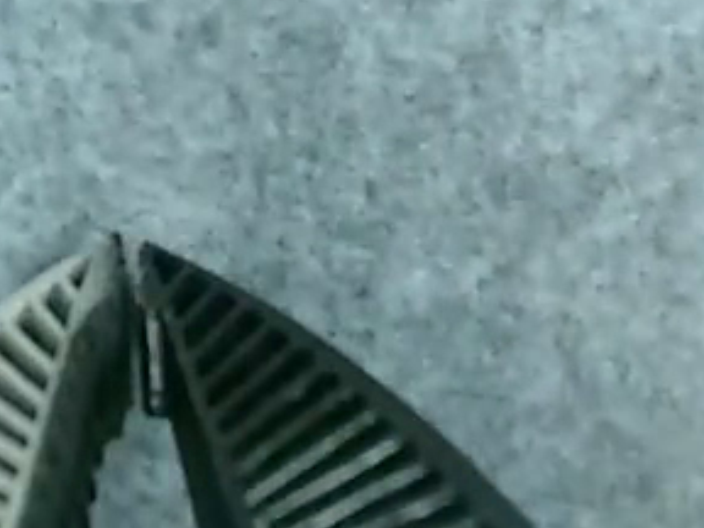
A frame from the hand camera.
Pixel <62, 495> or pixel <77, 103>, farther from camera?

pixel <77, 103>

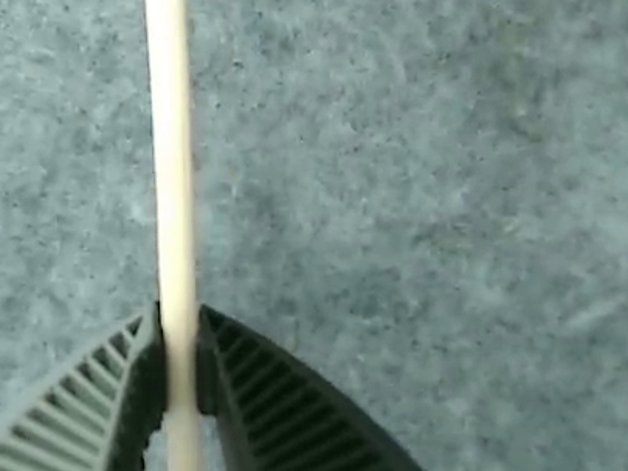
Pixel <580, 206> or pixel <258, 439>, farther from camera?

pixel <580, 206>

